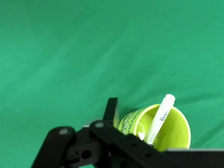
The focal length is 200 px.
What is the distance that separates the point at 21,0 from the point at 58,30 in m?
0.079

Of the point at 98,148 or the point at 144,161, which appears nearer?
the point at 144,161

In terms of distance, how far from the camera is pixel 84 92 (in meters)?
0.361

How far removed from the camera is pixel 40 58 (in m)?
0.360

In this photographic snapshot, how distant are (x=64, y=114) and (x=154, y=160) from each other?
0.935ft

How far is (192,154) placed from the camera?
9.0cm

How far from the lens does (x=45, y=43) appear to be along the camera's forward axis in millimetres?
367

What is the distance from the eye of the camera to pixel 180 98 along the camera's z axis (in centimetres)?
39.8

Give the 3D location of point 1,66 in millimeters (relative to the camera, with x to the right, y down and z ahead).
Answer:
(-174, -27, 344)

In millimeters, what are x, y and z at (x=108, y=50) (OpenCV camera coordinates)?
(-5, -65, 389)

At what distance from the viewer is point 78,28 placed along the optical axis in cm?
38.7

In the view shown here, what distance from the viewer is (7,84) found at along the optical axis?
34.1 centimetres

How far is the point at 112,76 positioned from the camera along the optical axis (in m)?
0.379

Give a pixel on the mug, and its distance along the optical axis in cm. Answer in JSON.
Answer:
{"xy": [176, 127], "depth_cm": 30.5}

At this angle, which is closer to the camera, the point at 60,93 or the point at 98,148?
the point at 98,148

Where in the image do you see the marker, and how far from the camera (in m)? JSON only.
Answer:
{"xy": [161, 119], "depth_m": 0.281}

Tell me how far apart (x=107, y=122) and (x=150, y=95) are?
0.276m

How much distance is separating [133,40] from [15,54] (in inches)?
8.37

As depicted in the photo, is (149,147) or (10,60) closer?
(149,147)
